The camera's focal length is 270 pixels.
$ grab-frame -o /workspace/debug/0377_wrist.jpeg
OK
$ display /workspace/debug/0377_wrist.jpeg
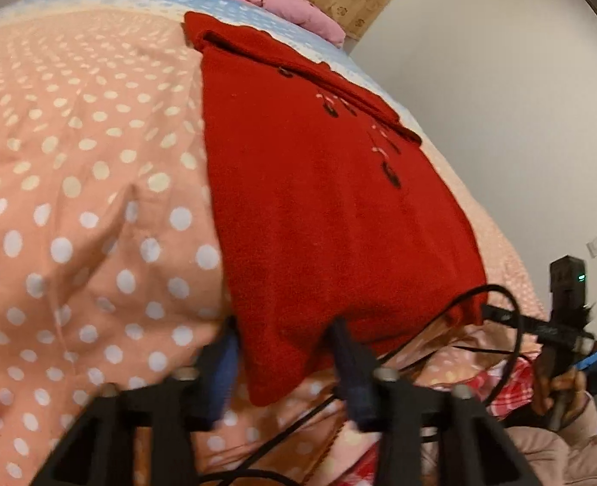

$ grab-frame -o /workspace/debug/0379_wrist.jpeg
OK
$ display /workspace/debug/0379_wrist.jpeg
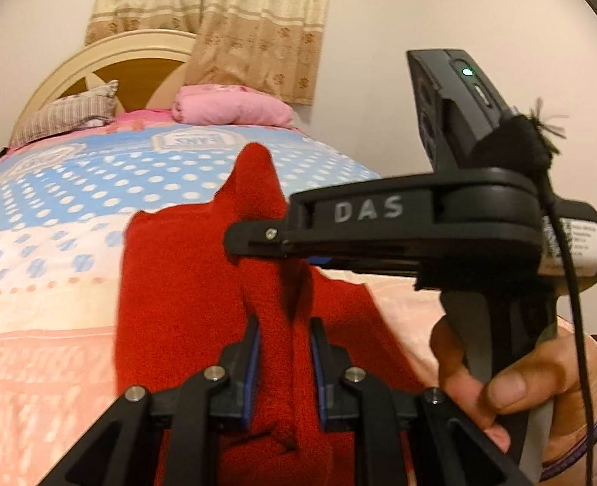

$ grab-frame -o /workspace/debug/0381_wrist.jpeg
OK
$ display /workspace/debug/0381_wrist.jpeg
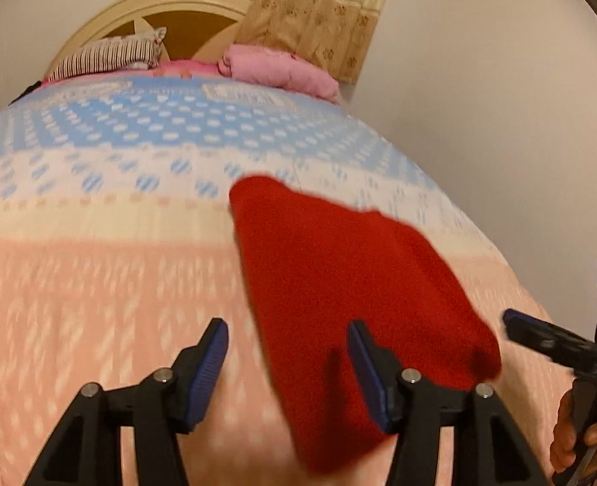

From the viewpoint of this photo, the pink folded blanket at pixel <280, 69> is 0.976 meters away.
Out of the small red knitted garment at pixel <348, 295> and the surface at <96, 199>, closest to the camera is the small red knitted garment at pixel <348, 295>.
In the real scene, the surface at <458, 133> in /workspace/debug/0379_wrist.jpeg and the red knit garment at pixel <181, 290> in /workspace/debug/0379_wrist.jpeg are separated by 0.142 meters, point to point.
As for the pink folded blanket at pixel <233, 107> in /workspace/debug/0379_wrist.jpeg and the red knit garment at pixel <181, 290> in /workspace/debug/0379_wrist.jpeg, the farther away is the pink folded blanket.
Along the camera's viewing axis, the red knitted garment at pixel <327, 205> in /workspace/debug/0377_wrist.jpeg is 0.142 meters out.
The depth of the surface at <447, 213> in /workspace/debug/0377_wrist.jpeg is 0.276 meters.
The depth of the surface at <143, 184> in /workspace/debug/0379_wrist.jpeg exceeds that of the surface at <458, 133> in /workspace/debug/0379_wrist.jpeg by 0.371 meters.
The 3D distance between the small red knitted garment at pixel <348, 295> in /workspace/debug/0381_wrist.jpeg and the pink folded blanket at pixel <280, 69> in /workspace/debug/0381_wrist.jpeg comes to 1.121 meters.
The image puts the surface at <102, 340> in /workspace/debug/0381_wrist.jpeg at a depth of 0.138 meters.
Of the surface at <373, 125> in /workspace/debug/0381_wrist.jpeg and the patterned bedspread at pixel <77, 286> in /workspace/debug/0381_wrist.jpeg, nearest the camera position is the patterned bedspread at pixel <77, 286> in /workspace/debug/0381_wrist.jpeg.
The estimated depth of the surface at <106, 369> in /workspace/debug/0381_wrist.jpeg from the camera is 0.124 meters.
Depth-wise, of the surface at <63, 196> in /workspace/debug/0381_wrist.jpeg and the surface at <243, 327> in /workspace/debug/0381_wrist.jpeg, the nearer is the surface at <243, 327> in /workspace/debug/0381_wrist.jpeg.
